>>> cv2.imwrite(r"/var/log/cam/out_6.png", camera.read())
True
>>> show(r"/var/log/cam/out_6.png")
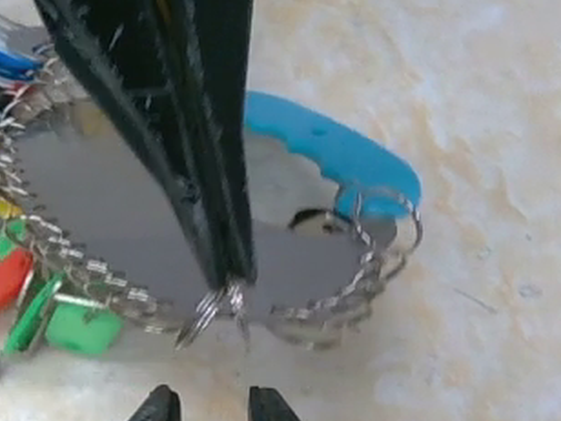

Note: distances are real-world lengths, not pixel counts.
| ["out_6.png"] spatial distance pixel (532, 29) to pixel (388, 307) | 159mm |
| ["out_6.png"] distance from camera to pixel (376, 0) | 351mm |
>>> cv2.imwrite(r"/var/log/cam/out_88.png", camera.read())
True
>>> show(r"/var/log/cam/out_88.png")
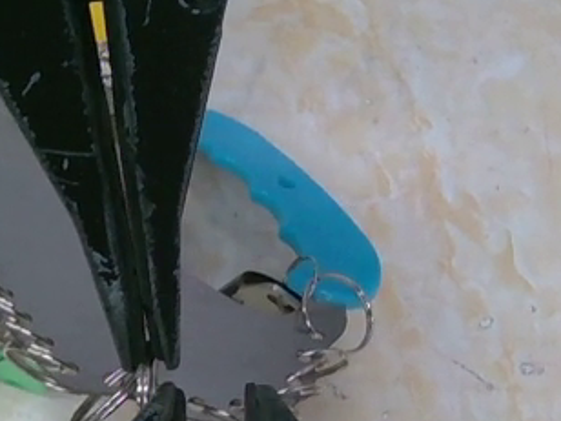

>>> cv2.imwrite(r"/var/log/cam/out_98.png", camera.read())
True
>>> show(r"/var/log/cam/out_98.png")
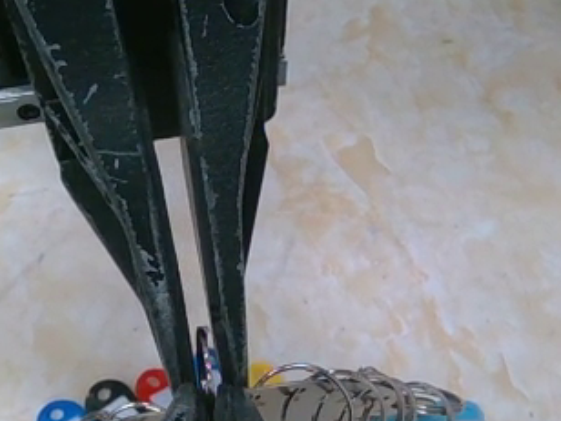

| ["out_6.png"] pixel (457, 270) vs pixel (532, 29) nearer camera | pixel (457, 270) |
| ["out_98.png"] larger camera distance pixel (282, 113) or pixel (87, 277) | pixel (282, 113) |
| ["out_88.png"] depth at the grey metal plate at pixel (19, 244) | 175mm |
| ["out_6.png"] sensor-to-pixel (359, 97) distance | 330mm |
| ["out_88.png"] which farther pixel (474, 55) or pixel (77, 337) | pixel (474, 55) |
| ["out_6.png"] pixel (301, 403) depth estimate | 275mm |
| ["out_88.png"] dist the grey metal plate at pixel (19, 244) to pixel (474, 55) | 228mm |
